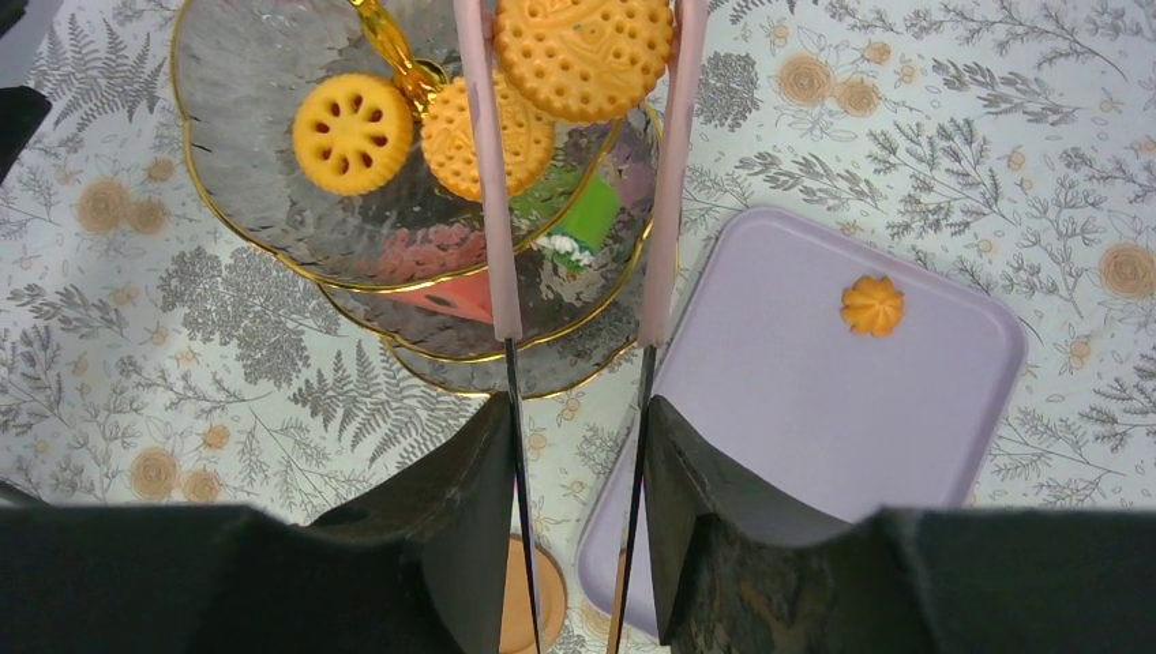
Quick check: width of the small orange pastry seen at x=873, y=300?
0.040 meters
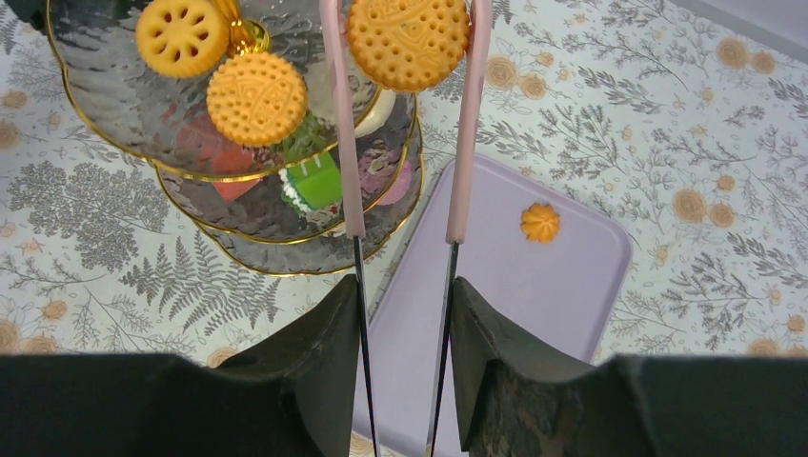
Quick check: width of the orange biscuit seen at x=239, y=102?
0.046 meters
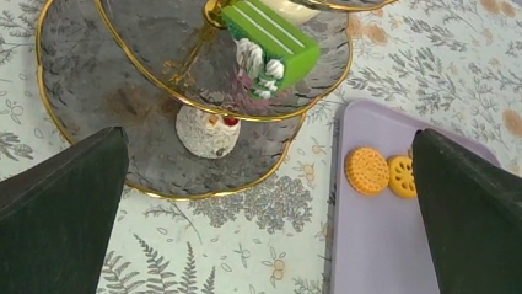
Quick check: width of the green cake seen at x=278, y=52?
0.045 meters
